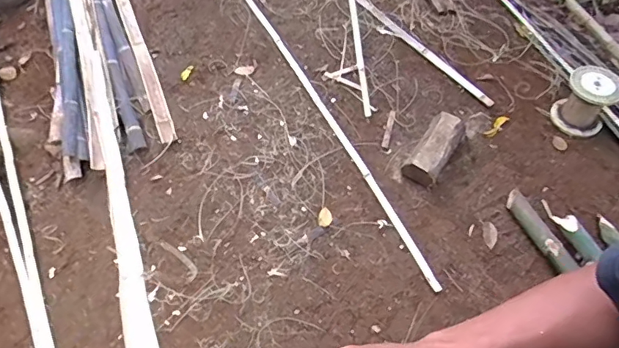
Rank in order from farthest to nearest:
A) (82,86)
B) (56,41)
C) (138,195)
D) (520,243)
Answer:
(56,41) > (82,86) > (138,195) > (520,243)

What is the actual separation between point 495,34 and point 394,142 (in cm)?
74.7

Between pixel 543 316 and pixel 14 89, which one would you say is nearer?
pixel 543 316

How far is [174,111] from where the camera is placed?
2.05 meters

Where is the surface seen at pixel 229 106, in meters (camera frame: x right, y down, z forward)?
(-0.347, -0.293, 2.066)

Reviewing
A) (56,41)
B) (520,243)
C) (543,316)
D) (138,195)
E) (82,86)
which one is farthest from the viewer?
(56,41)

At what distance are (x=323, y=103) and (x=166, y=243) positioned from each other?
2.801 feet

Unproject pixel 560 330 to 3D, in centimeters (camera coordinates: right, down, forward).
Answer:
(21.7, 13.6, 41.4)

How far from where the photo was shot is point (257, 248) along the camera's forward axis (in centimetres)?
168.6

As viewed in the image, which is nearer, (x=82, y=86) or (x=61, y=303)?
(x=61, y=303)

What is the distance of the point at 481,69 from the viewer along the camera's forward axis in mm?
2064

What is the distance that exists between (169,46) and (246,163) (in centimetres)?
79.7

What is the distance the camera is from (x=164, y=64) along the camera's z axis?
2.20m

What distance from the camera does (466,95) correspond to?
1.98 m

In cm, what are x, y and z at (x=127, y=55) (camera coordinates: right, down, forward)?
(-83.7, -54.6, 220.7)

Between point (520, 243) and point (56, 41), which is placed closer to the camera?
point (520, 243)

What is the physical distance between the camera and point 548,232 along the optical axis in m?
1.59

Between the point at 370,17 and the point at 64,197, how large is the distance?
1587 millimetres

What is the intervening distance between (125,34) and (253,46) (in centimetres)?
63.5

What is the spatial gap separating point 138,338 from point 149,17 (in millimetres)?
2261

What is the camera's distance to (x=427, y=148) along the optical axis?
175.3 cm

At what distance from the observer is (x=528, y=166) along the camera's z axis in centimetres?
177.0

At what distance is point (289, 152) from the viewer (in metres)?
1.90
